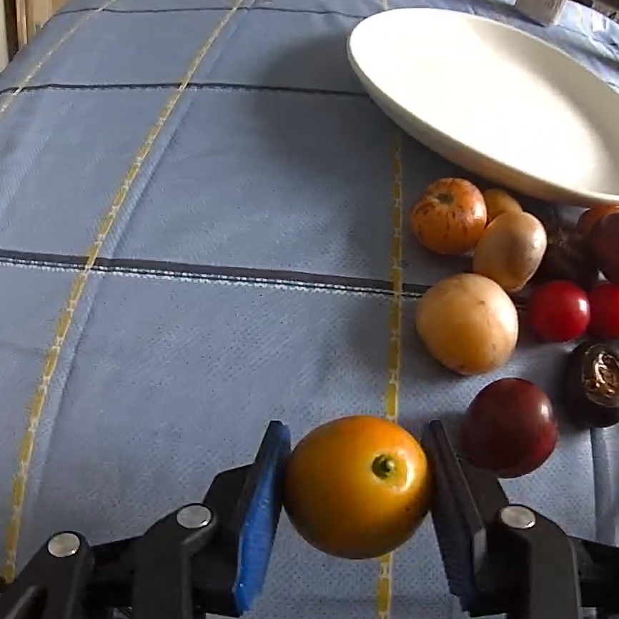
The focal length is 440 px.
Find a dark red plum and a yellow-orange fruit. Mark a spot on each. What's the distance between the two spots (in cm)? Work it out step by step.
Dark red plum: at (511, 436), depth ≈ 15.1 cm
Yellow-orange fruit: at (359, 486), depth ≈ 9.1 cm
Offset across the image ≈ 5.7 cm
Depth offset = 15.1 − 9.1 = 6.0 cm
Straight-line distance = √(offset across the image² + depth offset²) = √(5.7² + 6.0²) = 8.3 cm
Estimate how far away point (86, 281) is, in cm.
18.9
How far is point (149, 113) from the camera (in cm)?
25.2
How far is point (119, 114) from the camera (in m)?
0.248
